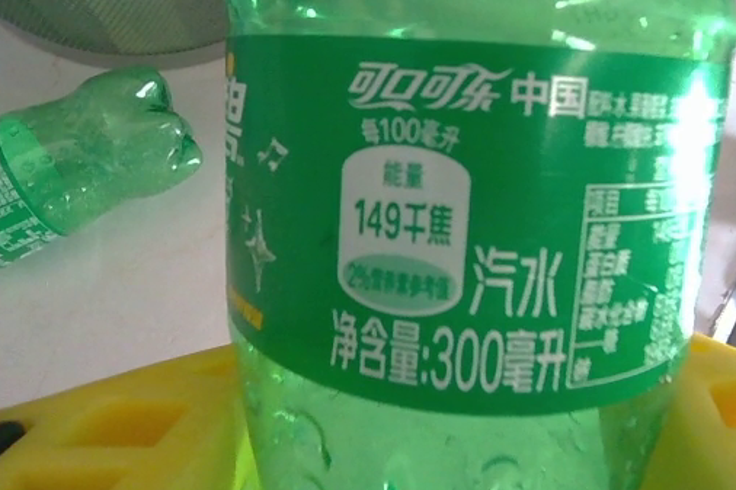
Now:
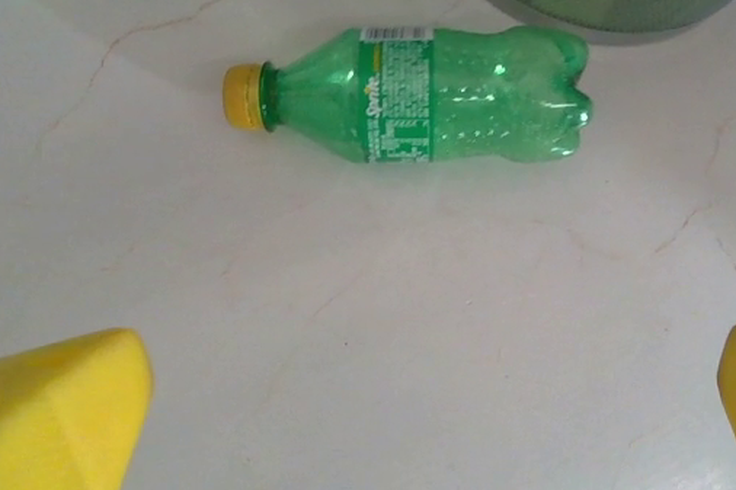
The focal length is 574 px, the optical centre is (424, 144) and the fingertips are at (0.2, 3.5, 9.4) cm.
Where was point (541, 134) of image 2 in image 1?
[149, 161]
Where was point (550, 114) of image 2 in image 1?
[152, 139]
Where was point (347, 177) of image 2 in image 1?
out of view
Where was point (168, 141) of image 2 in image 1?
out of view
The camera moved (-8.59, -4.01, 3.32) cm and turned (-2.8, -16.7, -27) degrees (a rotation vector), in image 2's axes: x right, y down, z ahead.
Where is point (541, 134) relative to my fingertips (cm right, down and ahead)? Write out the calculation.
In image 1: (149, 161)
Lens distortion: small
Without the rotation = (149, 161) rotated by (2.8, 16.7, 27) degrees = (354, 54)
Disparity in x = 354 - 541 = -187 px
Pixels from centre = 354 - 424 = -70 px
Depth = (focal length * move right - pixels from centre * move ahead) / disparity = (574 * (-8.59) - (-70) * 3.32) / (-187) = (-4930.66 - (-232.4)) / (-187) = -4698.26 / (-187) = 25.1 cm
Right of the camera = (x - centre x) * depth / focal length = (541 - 424) * 25.1 / 574 = 5.1 cm
Down from the camera = (y - centre y) * depth / focal length = (134 - 144) * 25.1 / 574 = -0.4 cm
From the fingertips = (right, down, depth) - fingertips = (5.1, -0.4, 25.1) - (0.2, 3.5, 9.4) = (4.9, -3.9, 15.7) cm
Would the fingertips close on that exact spot? no
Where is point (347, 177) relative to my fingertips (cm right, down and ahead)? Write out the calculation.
In image 1: out of view, so can't triangulate
Estimated depth ~ 27.8 cm
Right of the camera = (x - centre x) * depth / focal length = (347 - 424) * 27.8 / 574 = -3.7 cm
Down from the camera = (y - centre y) * depth / focal length = (177 - 144) * 27.8 / 574 = 1.6 cm
From the fingertips = (right, down, depth) - fingertips = (-3.7, 1.6, 27.8) - (0.2, 3.5, 9.4) = (-3.9, -1.9, 18.4) cm
Would the fingertips close on that exact spot? no
